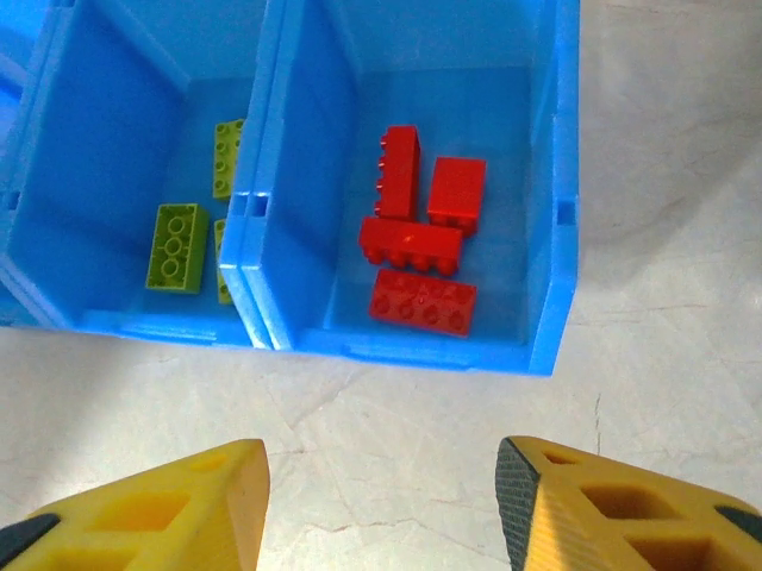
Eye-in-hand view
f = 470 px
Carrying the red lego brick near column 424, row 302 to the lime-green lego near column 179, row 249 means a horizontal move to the left in the frame.
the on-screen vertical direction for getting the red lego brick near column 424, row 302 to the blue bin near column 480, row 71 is up
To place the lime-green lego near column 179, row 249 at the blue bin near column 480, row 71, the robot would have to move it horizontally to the right in the image.
